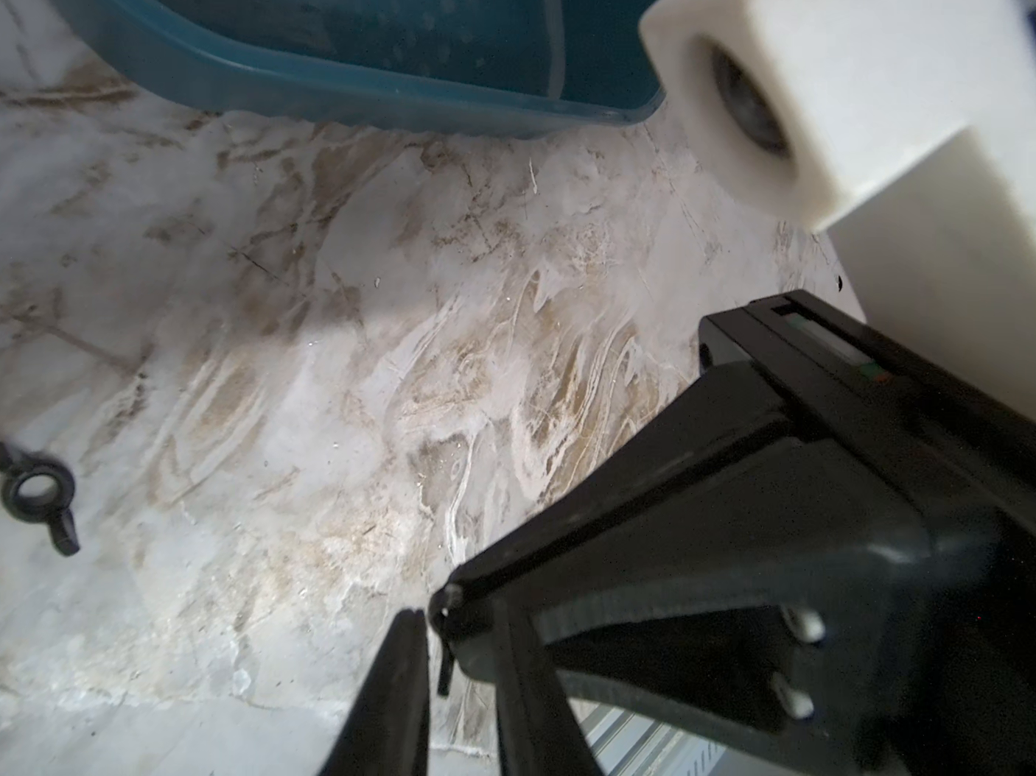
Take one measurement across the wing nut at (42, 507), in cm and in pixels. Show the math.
Actual span ≈ 2.9 cm
Opposite edges: (25, 449), (55, 549)
Span in the image = sqrt((55 - 25)^2 + (549 - 449)^2) = 104 px
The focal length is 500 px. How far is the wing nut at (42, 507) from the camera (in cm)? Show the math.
Distance = focal length * actual span / span in the image = 500 * 2.9 / 104 = 13.9 cm
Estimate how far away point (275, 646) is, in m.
0.19
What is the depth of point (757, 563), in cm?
7.6
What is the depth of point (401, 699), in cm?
7.0
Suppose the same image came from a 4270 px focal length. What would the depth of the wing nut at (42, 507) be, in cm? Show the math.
Distance = focal length * actual span / span in the image = 4270 * 2.9 / 104 = 119.1 cm
